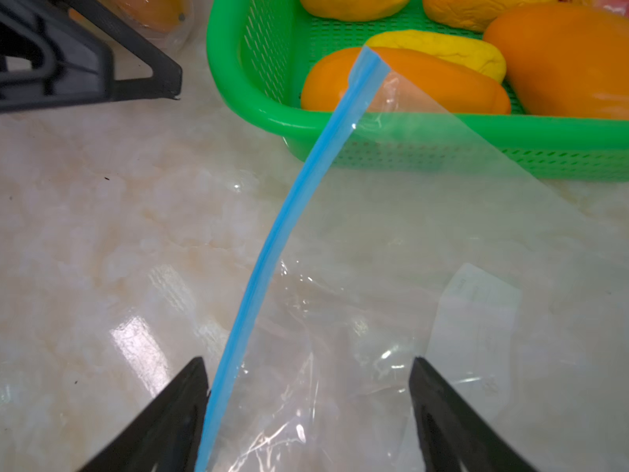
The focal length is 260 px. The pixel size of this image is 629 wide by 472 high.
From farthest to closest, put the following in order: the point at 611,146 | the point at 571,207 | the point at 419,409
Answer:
the point at 571,207, the point at 611,146, the point at 419,409

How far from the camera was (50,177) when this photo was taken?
0.740 ft

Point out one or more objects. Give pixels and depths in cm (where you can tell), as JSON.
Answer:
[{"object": "blue zipper", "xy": [271, 245]}, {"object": "empty zip-top bag", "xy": [393, 245], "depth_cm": 20.8}]

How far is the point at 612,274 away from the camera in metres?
0.200

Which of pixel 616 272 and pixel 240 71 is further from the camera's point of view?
pixel 616 272

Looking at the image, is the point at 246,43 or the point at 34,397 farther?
the point at 34,397

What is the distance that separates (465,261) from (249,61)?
199mm

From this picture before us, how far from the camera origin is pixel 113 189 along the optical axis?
222mm

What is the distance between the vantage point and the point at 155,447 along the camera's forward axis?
0.068m

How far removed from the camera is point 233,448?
0.574 feet

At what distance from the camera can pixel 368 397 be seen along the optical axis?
0.181 m

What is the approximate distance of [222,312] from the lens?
0.645 feet

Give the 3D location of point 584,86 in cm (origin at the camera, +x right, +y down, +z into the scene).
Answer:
(18.4, -9.5, 17.7)

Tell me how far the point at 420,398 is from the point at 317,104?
6.23 inches

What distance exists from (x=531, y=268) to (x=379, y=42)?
198 millimetres

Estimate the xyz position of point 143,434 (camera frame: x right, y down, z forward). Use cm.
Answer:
(-4.1, 4.4, 6.5)

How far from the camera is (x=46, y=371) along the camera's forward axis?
188mm

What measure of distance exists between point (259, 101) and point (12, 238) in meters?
0.241
